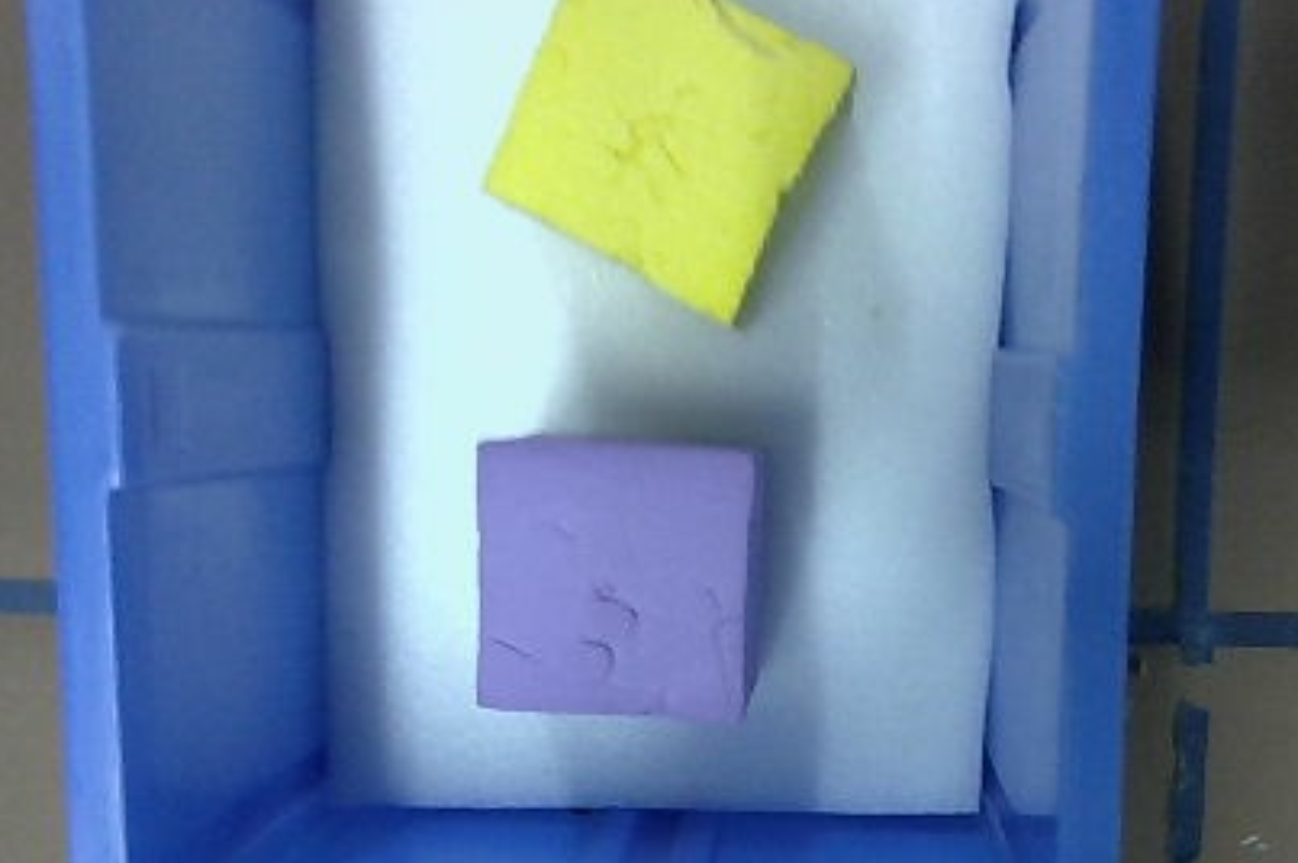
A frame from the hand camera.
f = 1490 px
How wide is the yellow block at pixel column 665, row 117 where the fingers would close on it?
=> 5.9 centimetres
How broad is the purple block at pixel column 620, row 574?
=> 6.0 centimetres
How far is the yellow block at pixel column 665, row 117 from me, looking through this camera?
=> 31.2 centimetres
